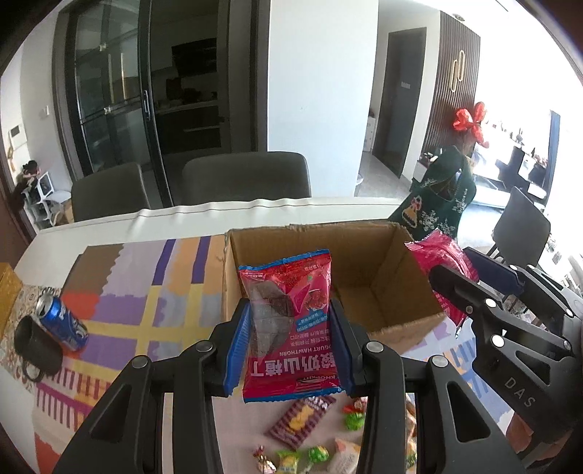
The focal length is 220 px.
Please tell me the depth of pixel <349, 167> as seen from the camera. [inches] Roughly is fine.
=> The estimated depth of pixel <349, 167> from the camera is 54 in.
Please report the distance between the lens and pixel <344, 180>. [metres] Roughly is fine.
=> Along the camera's viewing axis, pixel <344, 180> is 1.43 m out.
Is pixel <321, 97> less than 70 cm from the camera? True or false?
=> false
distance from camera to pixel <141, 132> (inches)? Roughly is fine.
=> The camera sees pixel <141, 132> at a depth of 79 in.
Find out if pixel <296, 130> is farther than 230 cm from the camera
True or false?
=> false
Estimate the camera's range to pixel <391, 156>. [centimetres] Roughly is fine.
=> From the viewpoint of this photo, pixel <391, 156> is 289 cm away.
